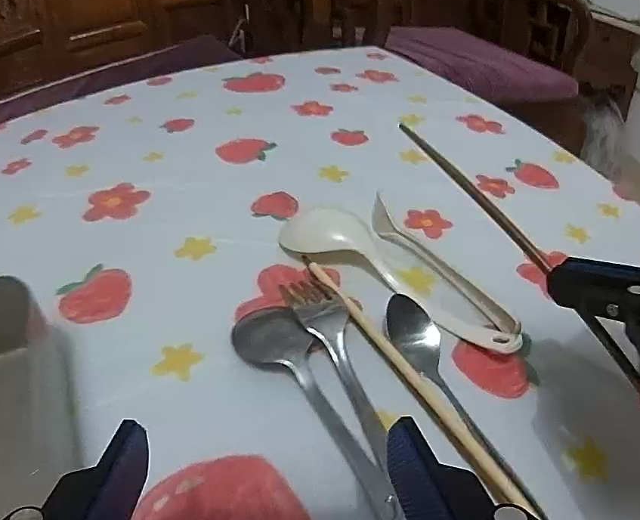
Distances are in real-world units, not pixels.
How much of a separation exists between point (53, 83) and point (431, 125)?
96.9 centimetres

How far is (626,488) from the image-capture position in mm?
177

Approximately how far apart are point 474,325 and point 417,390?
0.065m

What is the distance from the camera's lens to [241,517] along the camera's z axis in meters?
0.170

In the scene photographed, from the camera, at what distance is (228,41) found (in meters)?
1.120

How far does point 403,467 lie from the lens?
10.4cm

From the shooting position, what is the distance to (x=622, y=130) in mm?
1459

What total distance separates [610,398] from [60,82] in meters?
1.209

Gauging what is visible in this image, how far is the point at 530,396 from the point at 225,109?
0.416 metres

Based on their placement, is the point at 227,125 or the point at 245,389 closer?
the point at 245,389

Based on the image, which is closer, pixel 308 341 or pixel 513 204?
pixel 308 341

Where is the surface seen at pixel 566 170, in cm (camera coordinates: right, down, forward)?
(25.2, -9.6, 42.1)

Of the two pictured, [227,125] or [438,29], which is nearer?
[227,125]

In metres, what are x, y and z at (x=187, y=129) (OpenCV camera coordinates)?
(-0.131, -0.135, 0.446)

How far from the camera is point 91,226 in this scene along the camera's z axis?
320 mm

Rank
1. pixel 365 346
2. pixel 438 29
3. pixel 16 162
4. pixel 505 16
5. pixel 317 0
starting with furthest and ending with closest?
pixel 438 29
pixel 505 16
pixel 317 0
pixel 16 162
pixel 365 346

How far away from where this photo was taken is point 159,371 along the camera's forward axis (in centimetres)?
22.5

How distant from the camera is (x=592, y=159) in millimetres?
1483

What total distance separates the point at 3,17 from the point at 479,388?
1.302m

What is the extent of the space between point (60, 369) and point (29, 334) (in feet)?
0.151

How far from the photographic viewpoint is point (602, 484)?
7.11 inches

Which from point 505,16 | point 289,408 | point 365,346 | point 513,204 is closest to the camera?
point 289,408

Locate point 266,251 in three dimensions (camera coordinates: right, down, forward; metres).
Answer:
(-0.035, -0.006, 0.301)
